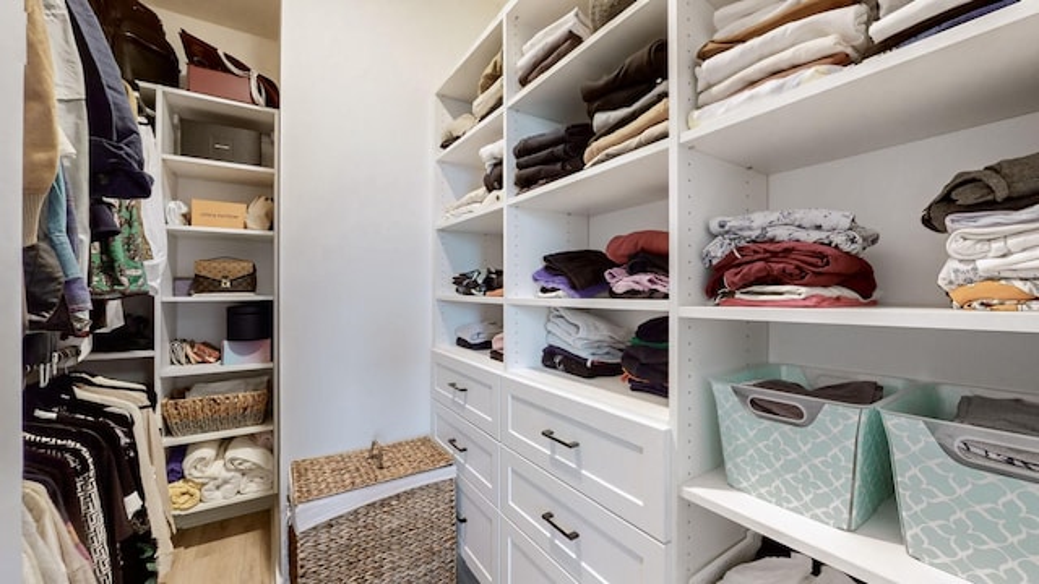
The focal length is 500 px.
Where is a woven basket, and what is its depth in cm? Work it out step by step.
Position in the image: (215, 412)
Endpoints: (163, 417), (265, 406)
Apparent size = sqrt((265 - 163)^2 + (417 - 406)^2) = 103 px
True size ≈ 39.8 cm
Depth = focal length * true size / apparent size = 500 * 39.8 / 103 = 193.2 cm
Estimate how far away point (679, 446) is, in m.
0.944
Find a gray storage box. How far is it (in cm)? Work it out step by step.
Position in the image: (219, 141)
Endpoints: (181, 135), (258, 150)
Apparent size = sqrt((258 - 181)^2 + (150 - 135)^2) = 78 px
True size ≈ 31.6 cm
Depth = focal length * true size / apparent size = 500 * 31.6 / 78 = 202.6 cm
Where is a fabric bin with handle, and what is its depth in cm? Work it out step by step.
Position in the image: (806, 443)
Endpoints: (711, 386), (892, 490)
Apparent size = sqrt((892 - 711)^2 + (490 - 386)^2) = 209 px
True size ≈ 34.0 cm
Depth = focal length * true size / apparent size = 500 * 34.0 / 209 = 81.3 cm
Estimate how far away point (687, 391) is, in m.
0.959
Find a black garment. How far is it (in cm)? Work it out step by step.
Position in the image: (820, 393)
Endpoints: (754, 401), (882, 391)
Apparent size = sqrt((882 - 754)^2 + (401 - 391)^2) = 128 px
True size ≈ 22.8 cm
Depth = focal length * true size / apparent size = 500 * 22.8 / 128 = 89.1 cm
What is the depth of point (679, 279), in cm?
95.7
